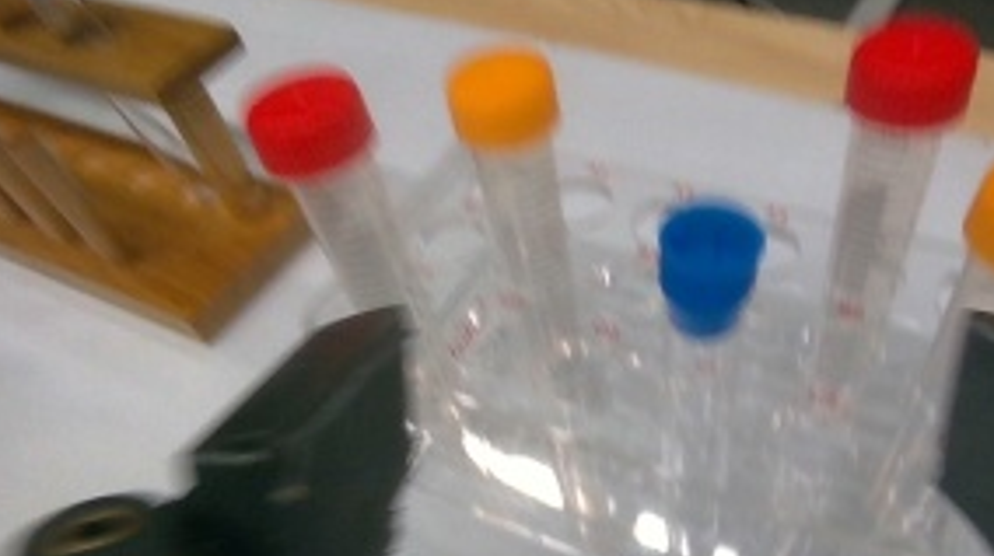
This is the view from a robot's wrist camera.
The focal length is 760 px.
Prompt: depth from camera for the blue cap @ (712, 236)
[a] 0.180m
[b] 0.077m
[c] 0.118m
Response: c

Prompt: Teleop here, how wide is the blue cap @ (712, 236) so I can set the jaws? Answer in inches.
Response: 0.6in

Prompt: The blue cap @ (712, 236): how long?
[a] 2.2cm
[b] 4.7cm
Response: a

